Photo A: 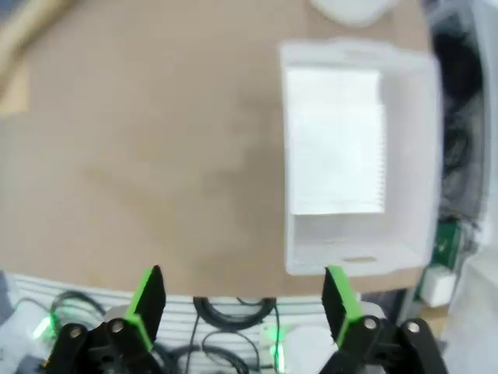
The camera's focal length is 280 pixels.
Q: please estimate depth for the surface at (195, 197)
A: ~41.4 centimetres.
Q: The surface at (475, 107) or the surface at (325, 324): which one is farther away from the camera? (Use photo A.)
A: The surface at (475, 107).
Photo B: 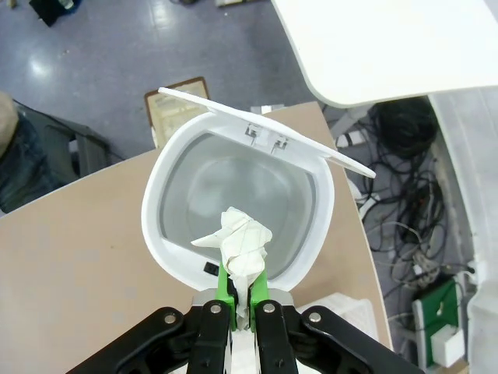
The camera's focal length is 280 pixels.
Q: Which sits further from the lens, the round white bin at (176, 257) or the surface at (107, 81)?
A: The surface at (107, 81).
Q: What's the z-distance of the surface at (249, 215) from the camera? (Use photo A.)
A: ~41.9 centimetres.
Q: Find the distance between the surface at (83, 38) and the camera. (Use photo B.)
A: ~124.7 centimetres.
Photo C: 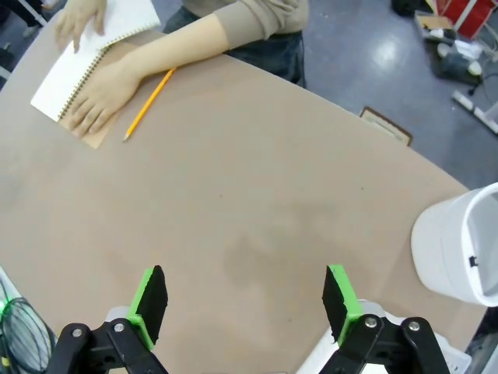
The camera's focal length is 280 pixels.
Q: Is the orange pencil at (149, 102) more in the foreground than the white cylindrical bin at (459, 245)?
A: No.
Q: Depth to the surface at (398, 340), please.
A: ~8.2 centimetres.
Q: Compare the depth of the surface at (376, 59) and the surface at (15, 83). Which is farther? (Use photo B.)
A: The surface at (15, 83).
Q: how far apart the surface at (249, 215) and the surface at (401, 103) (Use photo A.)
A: ~28.7 centimetres.
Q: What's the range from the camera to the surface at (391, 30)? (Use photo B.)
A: ~37.3 centimetres.
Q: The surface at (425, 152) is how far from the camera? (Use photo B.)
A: ~124.3 centimetres.
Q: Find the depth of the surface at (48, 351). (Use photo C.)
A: ~52.8 centimetres.
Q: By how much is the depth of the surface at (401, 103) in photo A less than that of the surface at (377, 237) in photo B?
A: 83.4 centimetres.
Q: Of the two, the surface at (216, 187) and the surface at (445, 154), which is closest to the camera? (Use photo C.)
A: The surface at (216, 187).
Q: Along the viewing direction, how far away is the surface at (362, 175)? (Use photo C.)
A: ~38.3 centimetres.
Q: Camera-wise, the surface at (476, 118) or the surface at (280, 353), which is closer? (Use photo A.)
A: The surface at (280, 353).
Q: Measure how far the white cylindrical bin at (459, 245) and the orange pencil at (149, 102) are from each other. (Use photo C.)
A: ~47.9 centimetres.
